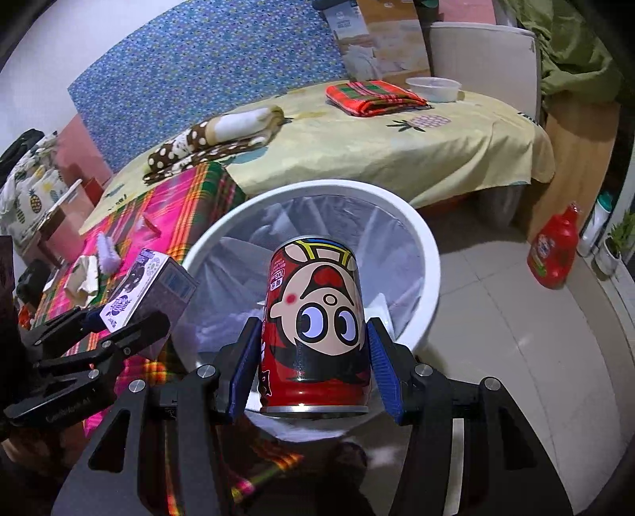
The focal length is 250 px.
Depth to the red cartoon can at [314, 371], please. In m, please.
0.084 metres
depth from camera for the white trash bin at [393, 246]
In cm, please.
23.4 centimetres
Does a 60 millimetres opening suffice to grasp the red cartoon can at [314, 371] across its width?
Yes
